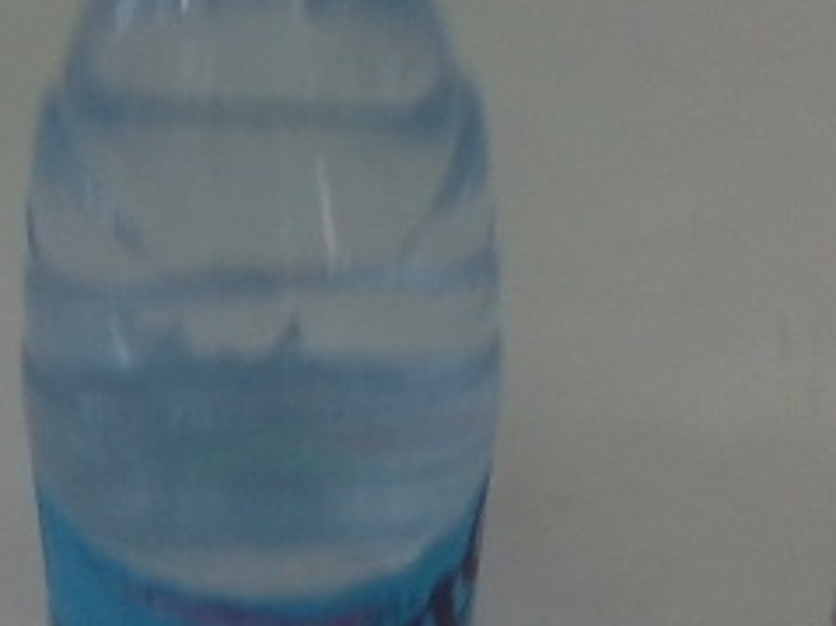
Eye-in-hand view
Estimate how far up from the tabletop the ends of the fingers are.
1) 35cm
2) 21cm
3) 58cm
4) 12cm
4
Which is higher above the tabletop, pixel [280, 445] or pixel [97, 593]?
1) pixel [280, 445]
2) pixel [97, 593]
1
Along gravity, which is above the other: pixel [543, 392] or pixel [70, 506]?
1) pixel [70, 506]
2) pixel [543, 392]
1
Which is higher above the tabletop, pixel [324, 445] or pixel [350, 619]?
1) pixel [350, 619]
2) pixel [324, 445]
2
